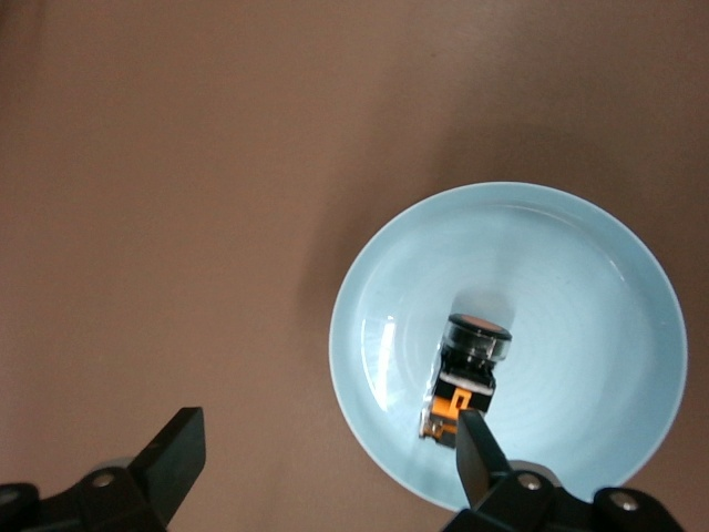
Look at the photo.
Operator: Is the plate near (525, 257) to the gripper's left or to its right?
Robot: Pretty sure it's right.
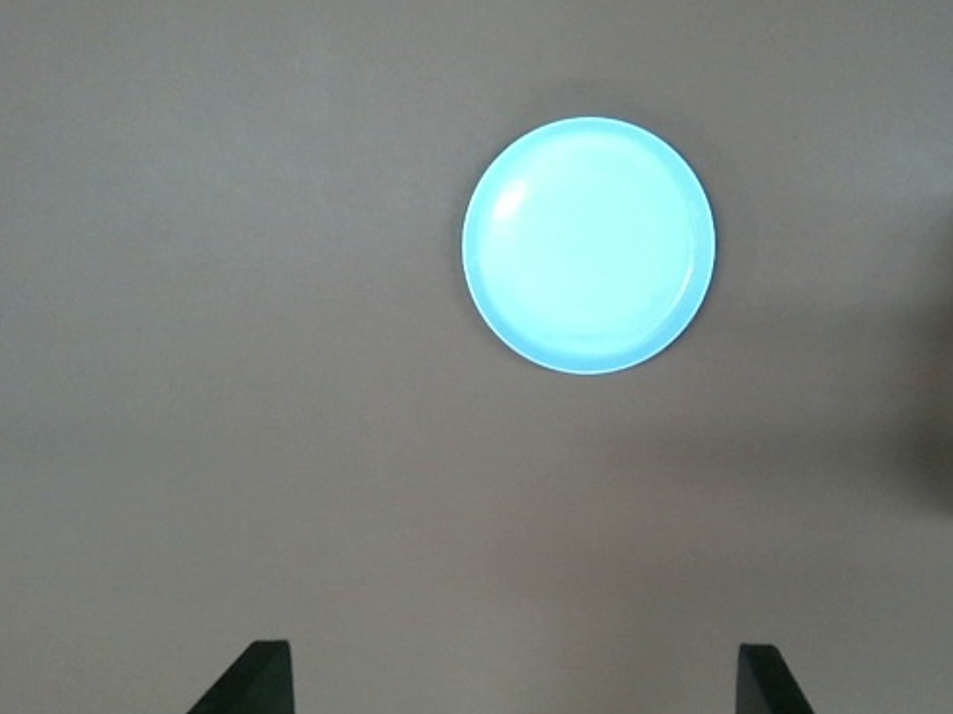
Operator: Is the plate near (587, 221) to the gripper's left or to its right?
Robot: Pretty sure it's right.
